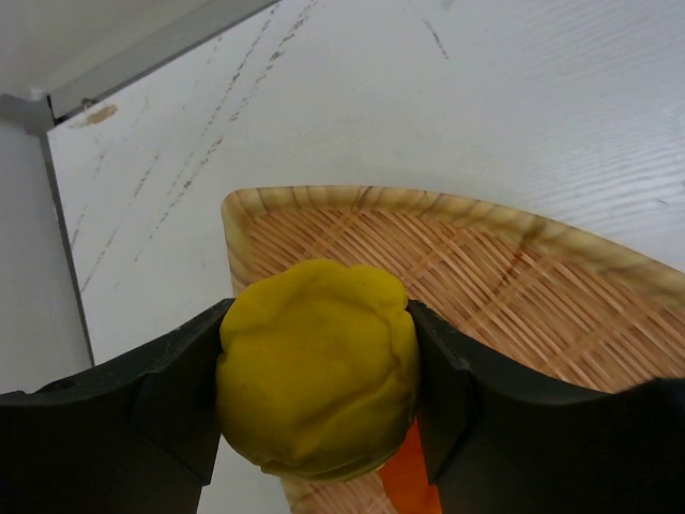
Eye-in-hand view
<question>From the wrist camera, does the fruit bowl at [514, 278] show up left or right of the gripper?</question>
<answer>Right!</answer>
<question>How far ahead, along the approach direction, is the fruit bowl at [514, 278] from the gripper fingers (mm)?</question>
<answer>It's 34 millimetres.</answer>
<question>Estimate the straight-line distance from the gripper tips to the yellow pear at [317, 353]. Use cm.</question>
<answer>The yellow pear at [317, 353] is 4.6 centimetres away.</answer>
